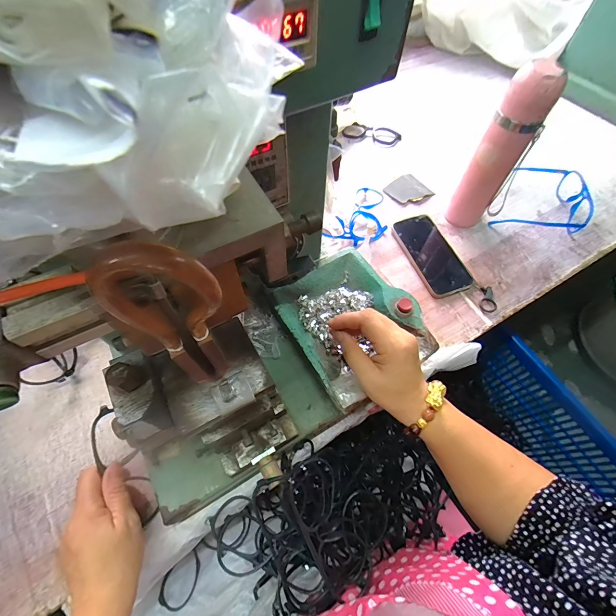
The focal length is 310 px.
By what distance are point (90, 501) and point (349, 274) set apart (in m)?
0.383

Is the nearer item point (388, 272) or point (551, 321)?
point (388, 272)

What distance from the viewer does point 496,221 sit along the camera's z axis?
1.895 feet

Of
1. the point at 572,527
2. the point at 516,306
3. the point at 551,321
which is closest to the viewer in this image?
the point at 572,527

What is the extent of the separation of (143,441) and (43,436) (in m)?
0.281

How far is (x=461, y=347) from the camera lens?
45.7cm

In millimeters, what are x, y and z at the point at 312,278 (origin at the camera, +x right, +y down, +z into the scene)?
(6, -42, 437)

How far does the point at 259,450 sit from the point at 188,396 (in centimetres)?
12.0

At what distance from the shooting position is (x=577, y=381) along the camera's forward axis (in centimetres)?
124.0

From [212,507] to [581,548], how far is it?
0.346 meters

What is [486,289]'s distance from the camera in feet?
1.651

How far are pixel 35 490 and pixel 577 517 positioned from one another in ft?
1.847

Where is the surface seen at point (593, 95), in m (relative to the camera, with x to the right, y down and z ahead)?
(0.743, -0.552, 0.813)

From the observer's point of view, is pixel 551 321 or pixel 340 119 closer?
pixel 340 119

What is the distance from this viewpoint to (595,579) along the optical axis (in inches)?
8.27

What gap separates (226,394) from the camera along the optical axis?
238mm

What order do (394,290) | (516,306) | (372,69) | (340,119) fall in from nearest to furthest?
(372,69)
(394,290)
(516,306)
(340,119)

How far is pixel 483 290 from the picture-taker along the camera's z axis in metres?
0.504

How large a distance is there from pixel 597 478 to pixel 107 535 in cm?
104.8

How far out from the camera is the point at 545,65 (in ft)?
1.223

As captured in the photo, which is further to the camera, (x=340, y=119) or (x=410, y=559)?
(x=340, y=119)

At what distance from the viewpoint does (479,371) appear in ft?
3.177

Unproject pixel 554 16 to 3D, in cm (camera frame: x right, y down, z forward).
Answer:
(58.5, -69.3, 74.2)
